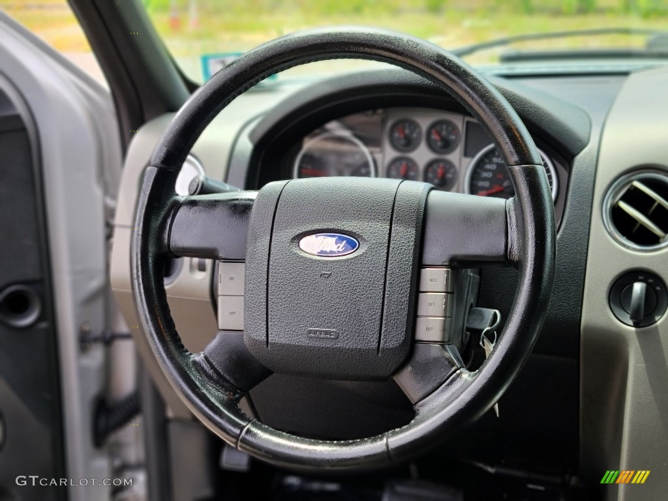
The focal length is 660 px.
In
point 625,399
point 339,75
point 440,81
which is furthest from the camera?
point 339,75

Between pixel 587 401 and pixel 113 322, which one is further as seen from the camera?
pixel 113 322

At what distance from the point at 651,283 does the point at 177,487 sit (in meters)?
1.23

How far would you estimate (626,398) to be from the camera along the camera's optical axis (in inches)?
40.6

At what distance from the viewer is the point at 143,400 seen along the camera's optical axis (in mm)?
1661

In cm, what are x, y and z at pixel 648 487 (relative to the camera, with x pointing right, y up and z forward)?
(50, -38, 105)

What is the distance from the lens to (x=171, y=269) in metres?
1.29

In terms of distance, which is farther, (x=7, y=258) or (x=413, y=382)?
(x=7, y=258)

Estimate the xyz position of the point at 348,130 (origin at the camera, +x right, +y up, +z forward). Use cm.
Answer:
(3, 25, 135)

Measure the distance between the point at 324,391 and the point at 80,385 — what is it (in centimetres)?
84

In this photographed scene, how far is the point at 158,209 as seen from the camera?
0.91m

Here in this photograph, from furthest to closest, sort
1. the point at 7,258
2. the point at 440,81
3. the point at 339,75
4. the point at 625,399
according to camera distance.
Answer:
the point at 7,258, the point at 339,75, the point at 625,399, the point at 440,81

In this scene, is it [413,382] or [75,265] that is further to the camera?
[75,265]

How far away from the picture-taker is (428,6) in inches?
59.0

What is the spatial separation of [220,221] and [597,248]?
1.93 ft

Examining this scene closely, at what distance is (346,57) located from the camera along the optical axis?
2.77ft

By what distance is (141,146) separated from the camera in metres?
1.39

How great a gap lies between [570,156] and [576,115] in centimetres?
10

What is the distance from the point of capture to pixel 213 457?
1.62 meters

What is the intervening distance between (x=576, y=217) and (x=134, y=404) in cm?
121

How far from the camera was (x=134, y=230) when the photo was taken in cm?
90

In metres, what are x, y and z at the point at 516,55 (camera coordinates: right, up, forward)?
(0.43, 0.47, 1.56)

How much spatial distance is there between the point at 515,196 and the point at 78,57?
126cm
